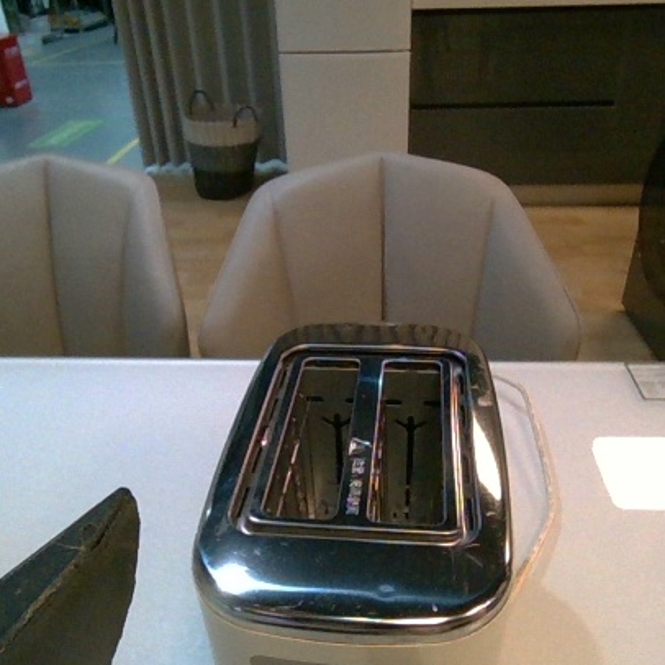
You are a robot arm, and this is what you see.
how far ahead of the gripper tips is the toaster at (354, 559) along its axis Roughly 133 mm.
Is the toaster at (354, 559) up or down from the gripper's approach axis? Down.
